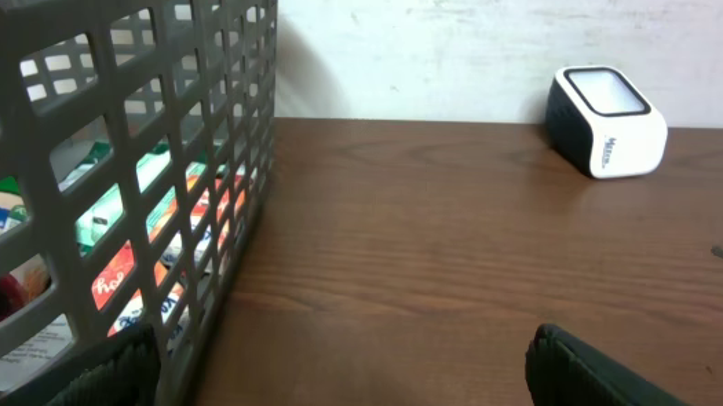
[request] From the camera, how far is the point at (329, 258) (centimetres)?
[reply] about 37.1 centimetres
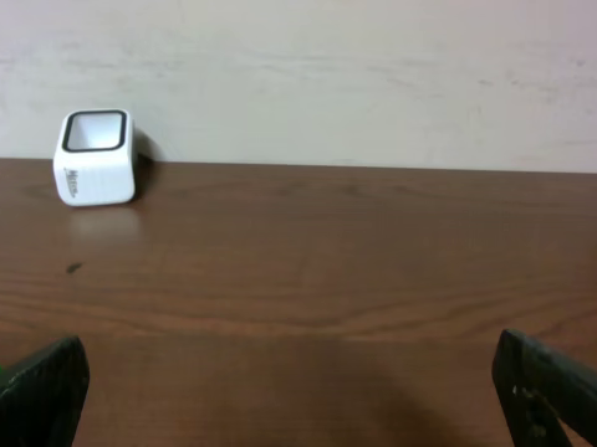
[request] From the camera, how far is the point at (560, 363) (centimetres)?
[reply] about 7.5 centimetres
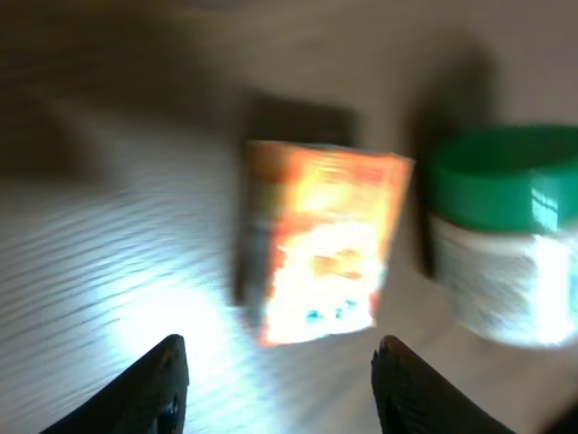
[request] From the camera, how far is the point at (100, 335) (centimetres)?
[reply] about 14.1 centimetres
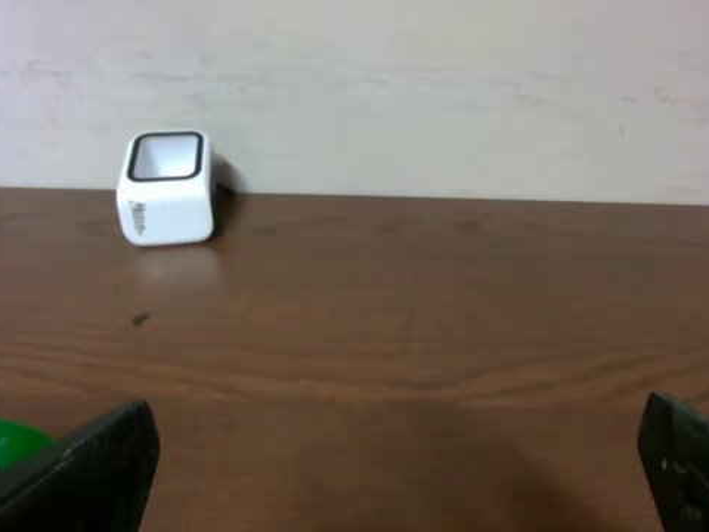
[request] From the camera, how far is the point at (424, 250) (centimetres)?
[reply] about 48.7 centimetres
